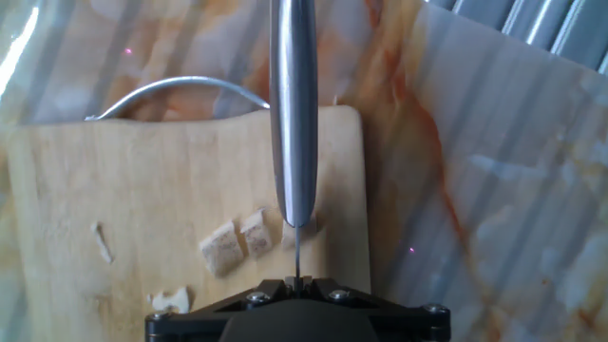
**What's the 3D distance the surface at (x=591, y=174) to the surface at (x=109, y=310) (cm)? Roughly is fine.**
approx. 35 cm

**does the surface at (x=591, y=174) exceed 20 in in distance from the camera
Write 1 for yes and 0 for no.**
0

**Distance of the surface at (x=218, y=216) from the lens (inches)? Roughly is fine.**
approx. 11 in

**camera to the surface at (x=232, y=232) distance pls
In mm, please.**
approx. 289 mm

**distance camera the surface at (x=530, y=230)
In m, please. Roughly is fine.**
approx. 0.32 m

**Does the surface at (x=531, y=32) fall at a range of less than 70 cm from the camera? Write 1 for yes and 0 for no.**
1

